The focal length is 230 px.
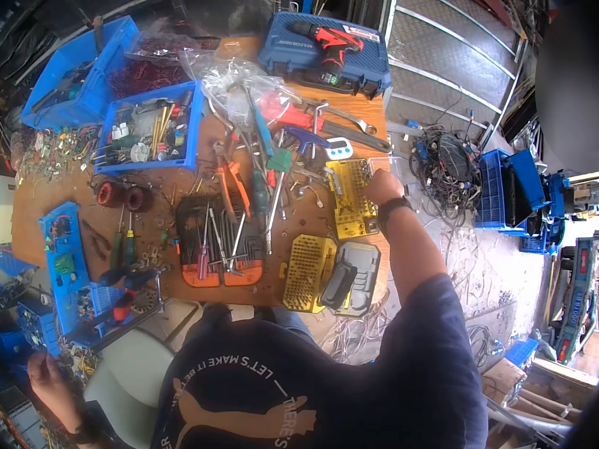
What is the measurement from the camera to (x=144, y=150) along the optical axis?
0.425 metres

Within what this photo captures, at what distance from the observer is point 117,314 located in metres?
0.298

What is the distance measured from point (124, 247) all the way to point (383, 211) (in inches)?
24.53

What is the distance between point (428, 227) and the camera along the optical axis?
129.4 cm

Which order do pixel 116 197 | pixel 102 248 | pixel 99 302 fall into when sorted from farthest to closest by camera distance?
1. pixel 99 302
2. pixel 102 248
3. pixel 116 197

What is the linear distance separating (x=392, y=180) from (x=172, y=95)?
0.554 metres

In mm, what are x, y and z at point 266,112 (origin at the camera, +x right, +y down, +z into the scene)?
(-78, -276, 516)

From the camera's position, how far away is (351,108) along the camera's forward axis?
1.853 ft

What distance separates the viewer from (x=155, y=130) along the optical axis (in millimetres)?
435

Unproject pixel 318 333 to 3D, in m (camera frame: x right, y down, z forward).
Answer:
(0.112, 0.604, 1.169)

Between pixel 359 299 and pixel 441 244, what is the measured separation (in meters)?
1.115

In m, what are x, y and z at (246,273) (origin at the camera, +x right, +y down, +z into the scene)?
(-0.119, 0.110, 0.502)

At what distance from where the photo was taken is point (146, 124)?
425mm

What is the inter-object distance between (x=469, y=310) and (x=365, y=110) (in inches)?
64.55

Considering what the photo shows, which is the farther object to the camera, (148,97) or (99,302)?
(99,302)

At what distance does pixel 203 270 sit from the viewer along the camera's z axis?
0.478 metres

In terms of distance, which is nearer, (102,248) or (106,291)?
(102,248)

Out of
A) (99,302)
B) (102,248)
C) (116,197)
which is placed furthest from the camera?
(99,302)

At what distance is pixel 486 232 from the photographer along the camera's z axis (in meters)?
1.294

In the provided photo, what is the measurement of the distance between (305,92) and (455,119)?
1257mm

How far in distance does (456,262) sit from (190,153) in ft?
5.441

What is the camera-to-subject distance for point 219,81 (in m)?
0.477
